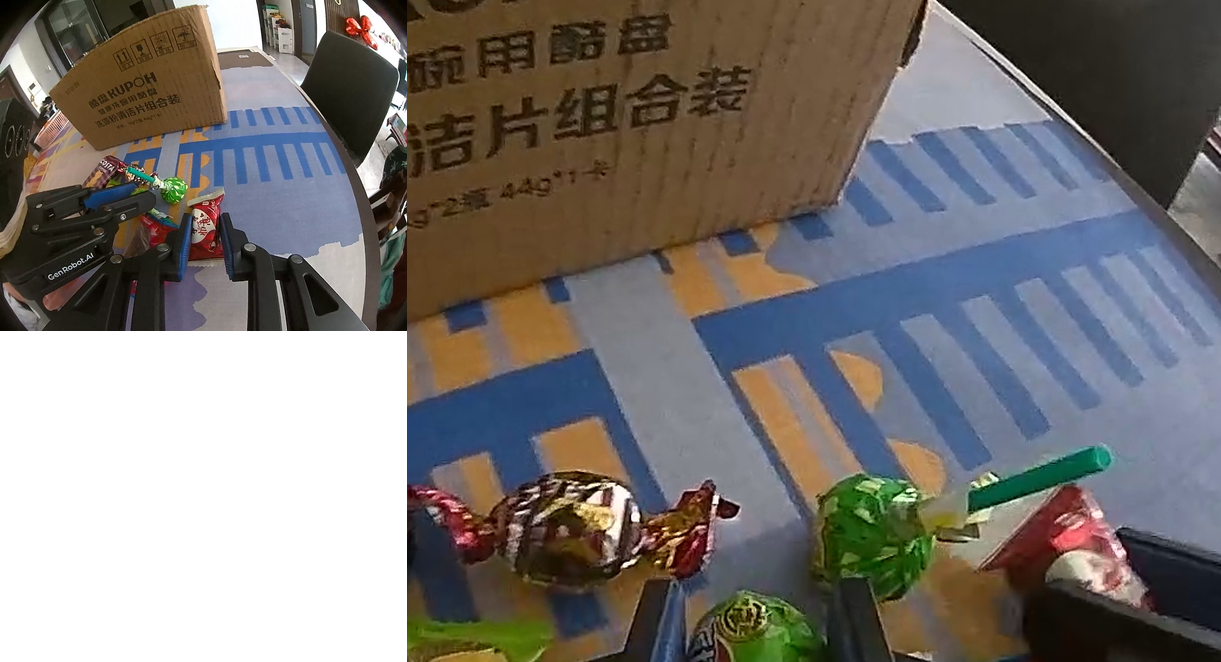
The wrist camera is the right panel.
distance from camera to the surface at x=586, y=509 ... 0.120 m
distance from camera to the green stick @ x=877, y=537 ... 0.130 m
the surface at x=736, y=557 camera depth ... 0.143 m
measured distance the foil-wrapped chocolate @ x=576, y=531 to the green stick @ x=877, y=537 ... 0.055 m
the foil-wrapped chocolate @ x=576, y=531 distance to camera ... 0.117 m
